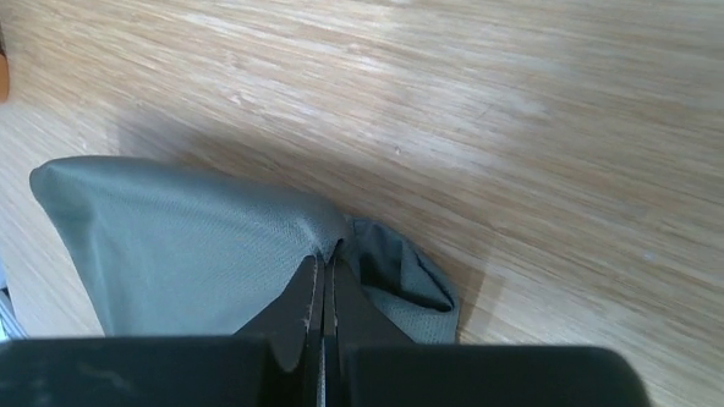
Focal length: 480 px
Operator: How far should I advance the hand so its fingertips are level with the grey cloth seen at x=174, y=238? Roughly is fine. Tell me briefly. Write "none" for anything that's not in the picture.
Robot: Approx. 5 centimeters.
